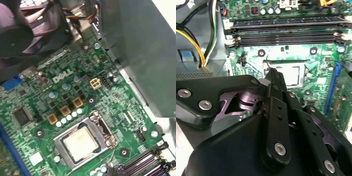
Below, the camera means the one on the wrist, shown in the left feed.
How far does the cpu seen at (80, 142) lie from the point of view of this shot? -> Somewhere near 22.6cm.
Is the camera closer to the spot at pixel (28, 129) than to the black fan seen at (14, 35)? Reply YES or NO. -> NO
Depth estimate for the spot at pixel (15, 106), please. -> That's 24.6cm.
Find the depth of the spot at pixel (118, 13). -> Its depth is about 15.8cm.
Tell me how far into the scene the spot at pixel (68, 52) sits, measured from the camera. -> It's roughly 25.2cm from the lens.
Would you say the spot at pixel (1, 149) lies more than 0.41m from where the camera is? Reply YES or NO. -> NO
